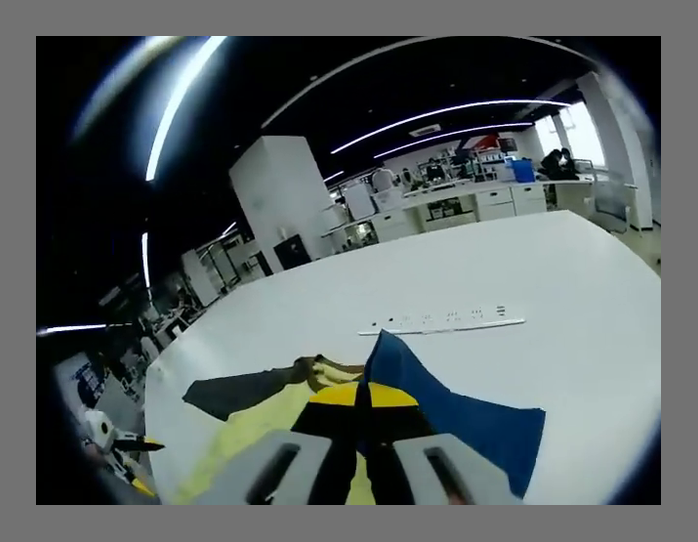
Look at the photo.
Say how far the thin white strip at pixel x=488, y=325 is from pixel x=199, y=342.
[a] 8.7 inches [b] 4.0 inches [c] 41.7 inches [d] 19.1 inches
c
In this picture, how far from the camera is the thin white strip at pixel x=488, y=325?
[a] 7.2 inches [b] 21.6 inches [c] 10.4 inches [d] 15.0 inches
c
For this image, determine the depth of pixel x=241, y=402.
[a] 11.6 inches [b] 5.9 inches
a
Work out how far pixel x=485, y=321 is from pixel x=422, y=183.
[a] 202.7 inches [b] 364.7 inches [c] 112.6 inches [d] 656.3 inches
a
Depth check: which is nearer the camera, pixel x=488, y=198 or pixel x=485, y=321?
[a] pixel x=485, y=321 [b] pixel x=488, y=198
a
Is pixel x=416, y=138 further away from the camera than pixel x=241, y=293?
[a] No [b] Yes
b
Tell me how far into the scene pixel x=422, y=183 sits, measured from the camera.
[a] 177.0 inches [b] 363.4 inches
a
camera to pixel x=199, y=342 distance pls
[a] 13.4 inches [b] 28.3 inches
b
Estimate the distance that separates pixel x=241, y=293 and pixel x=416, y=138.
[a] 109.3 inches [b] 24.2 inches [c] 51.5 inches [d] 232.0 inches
d
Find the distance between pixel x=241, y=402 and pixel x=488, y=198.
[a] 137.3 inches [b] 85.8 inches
b
